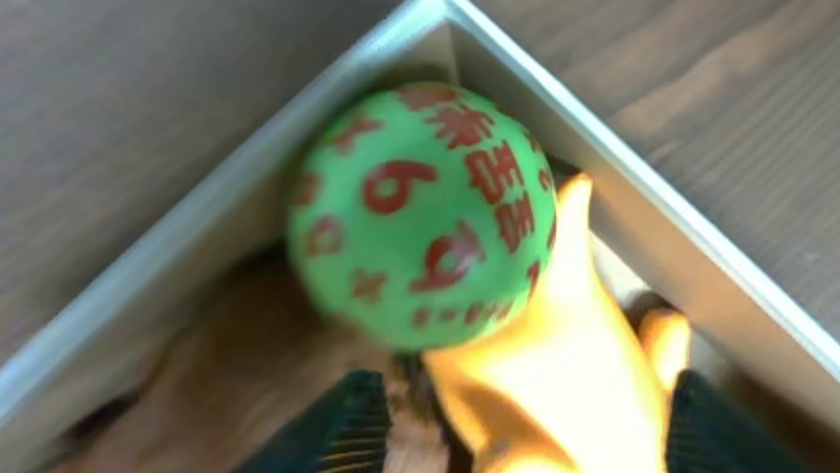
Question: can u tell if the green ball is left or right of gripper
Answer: left

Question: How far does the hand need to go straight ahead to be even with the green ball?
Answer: 4.1 centimeters

